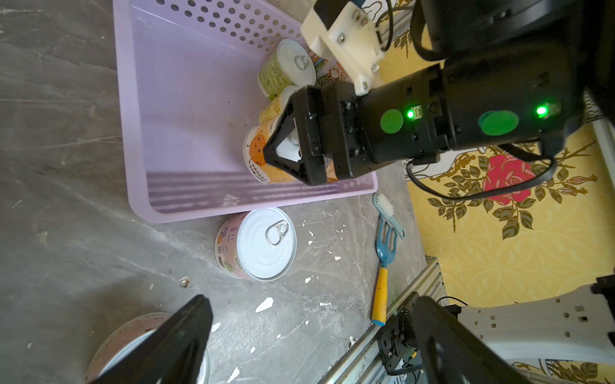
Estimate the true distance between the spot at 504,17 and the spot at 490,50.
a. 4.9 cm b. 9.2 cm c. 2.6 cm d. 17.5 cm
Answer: c. 2.6 cm
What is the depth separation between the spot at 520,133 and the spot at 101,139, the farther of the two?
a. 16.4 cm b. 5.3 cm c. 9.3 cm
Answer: c. 9.3 cm
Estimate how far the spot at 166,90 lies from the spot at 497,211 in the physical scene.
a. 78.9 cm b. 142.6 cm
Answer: a. 78.9 cm
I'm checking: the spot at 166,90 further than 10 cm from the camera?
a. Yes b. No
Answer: a. Yes
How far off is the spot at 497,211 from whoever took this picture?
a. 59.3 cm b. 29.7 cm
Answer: a. 59.3 cm
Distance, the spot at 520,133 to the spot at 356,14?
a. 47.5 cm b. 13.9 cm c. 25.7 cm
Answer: b. 13.9 cm
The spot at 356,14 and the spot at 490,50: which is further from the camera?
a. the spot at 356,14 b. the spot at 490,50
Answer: a. the spot at 356,14
